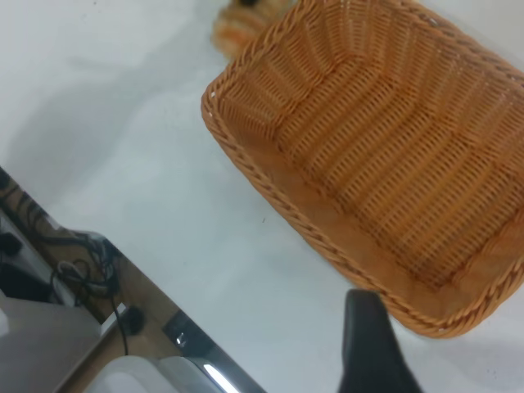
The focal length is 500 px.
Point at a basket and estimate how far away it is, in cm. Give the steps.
Position in the image: (270, 176)
Opposite edges: (309, 244), (489, 50)
Span in the image = √((489 - 309)² + (244 - 50)²) = 265 px
Real span ≈ 21.1 cm
Depth = focal length · real span / span in the image = 500 · 21.1 / 265 = 39.8 cm
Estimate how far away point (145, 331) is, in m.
1.44
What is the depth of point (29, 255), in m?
1.52
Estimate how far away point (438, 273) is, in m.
0.43
